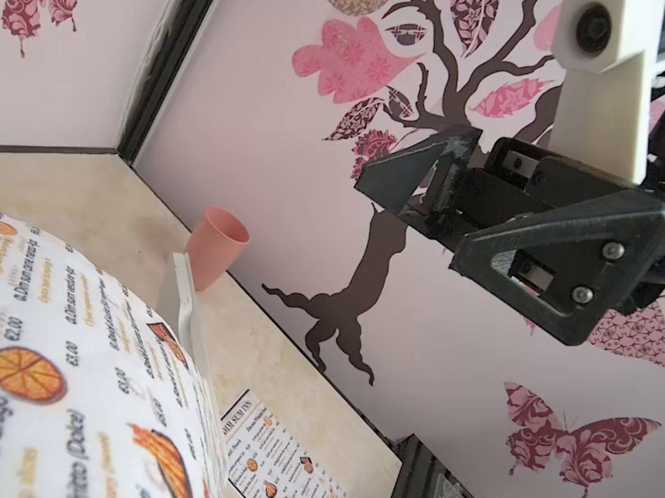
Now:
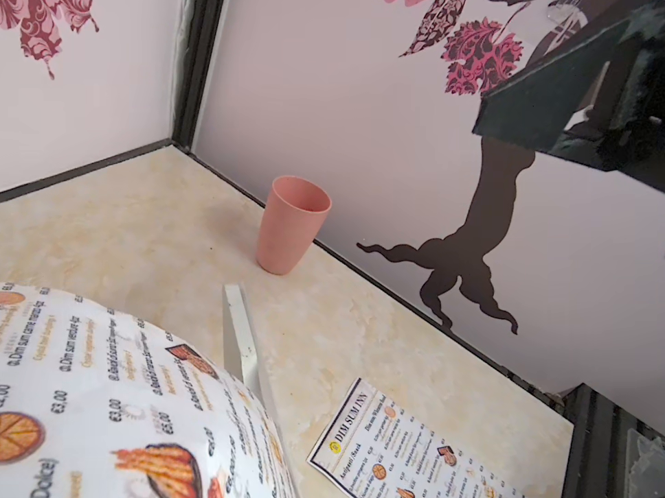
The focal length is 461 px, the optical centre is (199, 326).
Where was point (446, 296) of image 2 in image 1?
[325, 344]
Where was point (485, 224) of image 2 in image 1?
[362, 290]
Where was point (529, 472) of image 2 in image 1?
[365, 490]
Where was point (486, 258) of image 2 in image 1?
[359, 318]
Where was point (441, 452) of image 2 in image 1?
[302, 460]
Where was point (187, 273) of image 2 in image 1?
[115, 266]
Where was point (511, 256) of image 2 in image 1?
[379, 326]
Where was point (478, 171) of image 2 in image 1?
[364, 247]
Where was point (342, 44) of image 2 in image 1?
[279, 115]
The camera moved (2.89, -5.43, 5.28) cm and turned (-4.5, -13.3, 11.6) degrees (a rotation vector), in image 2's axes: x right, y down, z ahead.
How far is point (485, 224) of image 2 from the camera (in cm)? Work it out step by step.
In image 1: (362, 290)
Lens distortion: small, but non-square pixels can throw off triangulation
Estimated depth: about 62.5 cm
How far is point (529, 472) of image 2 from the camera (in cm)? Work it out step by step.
In image 1: (365, 490)
Lens distortion: small, but non-square pixels can throw off triangulation
Estimated depth: about 51.2 cm
